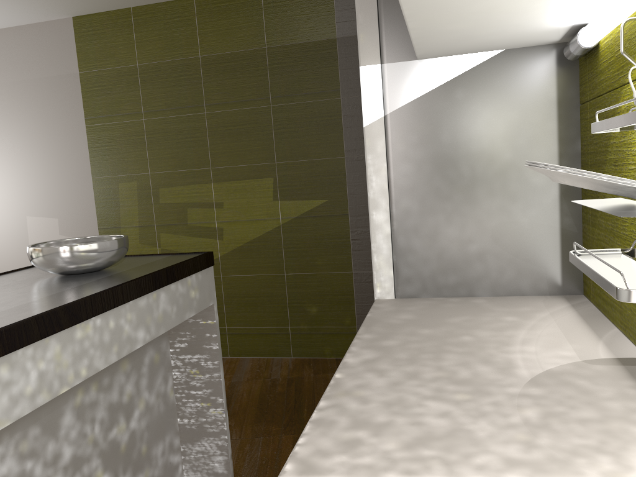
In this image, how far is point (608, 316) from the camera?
40.3 inches

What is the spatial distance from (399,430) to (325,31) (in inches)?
143

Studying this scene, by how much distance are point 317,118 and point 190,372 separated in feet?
7.67

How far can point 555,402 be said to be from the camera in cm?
70

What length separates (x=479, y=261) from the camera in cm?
126

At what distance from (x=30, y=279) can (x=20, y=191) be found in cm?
333

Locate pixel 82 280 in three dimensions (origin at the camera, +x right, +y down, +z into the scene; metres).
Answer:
(-0.71, 0.13, 1.66)

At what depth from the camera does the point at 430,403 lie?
2.38 feet

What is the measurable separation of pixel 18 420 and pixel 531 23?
58.4 inches

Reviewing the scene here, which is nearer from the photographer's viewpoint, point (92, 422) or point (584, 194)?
point (584, 194)

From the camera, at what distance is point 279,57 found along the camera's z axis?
3970mm

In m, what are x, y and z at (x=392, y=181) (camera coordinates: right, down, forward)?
(0.17, -0.13, 1.28)

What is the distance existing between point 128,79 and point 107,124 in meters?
0.39

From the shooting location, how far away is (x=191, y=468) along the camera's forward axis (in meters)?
2.20

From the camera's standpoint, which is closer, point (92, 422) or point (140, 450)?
point (92, 422)

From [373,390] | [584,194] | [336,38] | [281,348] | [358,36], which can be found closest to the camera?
[373,390]

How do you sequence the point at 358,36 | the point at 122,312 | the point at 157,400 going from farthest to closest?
1. the point at 157,400
2. the point at 122,312
3. the point at 358,36

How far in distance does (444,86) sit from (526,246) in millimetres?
405

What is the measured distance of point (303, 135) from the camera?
400cm

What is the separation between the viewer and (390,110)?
4.15 ft

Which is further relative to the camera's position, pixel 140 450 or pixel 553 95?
pixel 140 450

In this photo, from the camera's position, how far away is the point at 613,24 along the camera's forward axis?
84 cm

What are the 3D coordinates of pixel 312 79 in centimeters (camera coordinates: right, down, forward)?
(-4, -113, 393)
